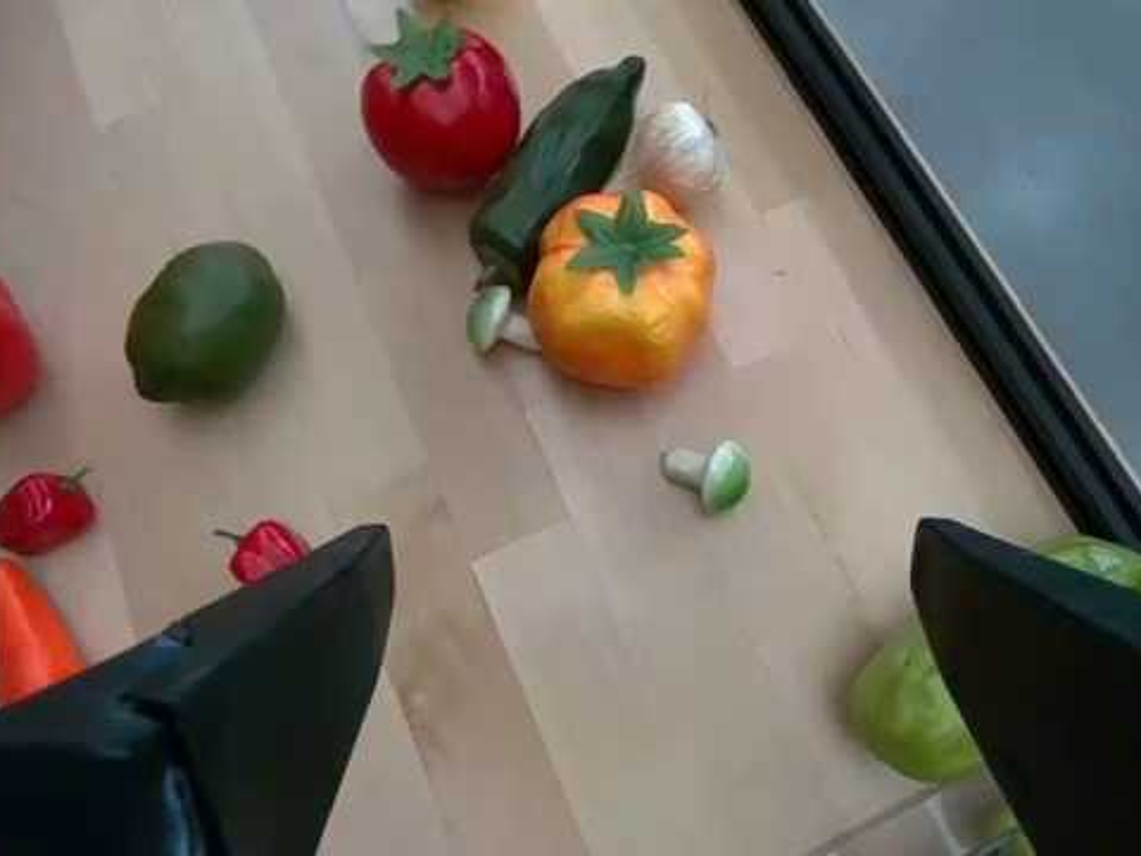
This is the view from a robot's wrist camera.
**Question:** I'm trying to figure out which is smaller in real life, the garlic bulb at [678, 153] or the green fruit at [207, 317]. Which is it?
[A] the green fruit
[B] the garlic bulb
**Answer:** [B] the garlic bulb

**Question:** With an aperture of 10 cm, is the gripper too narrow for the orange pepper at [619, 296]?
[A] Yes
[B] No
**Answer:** [B] No

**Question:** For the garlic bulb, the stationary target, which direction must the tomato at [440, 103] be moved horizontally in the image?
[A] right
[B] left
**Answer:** [A] right

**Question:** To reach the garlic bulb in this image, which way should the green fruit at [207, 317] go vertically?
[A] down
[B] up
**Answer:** [B] up

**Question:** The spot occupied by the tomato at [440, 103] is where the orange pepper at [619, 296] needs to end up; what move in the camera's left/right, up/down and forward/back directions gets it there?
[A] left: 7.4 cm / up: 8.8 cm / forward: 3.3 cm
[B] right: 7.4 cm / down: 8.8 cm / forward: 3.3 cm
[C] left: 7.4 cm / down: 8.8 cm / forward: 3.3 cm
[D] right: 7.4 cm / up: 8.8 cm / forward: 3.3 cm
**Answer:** [A] left: 7.4 cm / up: 8.8 cm / forward: 3.3 cm

